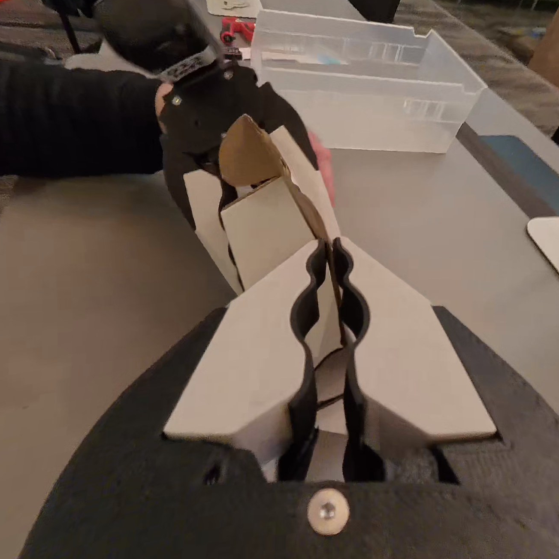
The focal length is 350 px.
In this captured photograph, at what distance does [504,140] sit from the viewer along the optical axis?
1.681 feet

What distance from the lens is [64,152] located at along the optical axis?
0.372 metres

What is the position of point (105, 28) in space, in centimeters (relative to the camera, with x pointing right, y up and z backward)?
(-7.7, 11.7, -17.3)

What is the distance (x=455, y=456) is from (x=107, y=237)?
36.4 cm

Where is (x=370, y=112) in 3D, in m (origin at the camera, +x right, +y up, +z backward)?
(0.123, 0.217, -0.428)

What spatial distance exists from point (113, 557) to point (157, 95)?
350 mm

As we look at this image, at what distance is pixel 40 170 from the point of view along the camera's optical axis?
1.290 feet

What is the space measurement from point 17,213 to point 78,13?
6.563ft

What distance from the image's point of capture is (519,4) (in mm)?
3997

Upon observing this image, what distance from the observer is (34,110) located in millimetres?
350

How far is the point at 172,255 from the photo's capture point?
0.347m

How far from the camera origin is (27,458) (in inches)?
9.57

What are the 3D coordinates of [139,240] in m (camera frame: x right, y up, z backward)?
(-0.129, 0.039, -0.359)

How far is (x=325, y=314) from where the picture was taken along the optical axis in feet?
0.532

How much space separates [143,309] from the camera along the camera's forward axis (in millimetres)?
309

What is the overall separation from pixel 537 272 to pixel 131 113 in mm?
440
